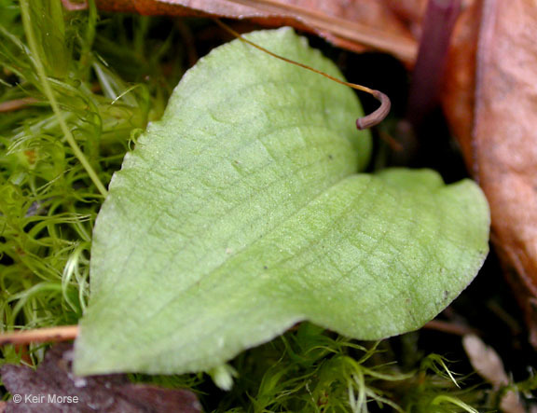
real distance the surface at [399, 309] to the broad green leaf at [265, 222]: 0.6 inches.
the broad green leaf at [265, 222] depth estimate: 2.9 inches.
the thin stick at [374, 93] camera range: 3.1 inches.
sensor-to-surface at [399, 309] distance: 2.8 inches.
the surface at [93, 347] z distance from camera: 2.5 inches.
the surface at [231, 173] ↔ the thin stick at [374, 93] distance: 0.7 inches.
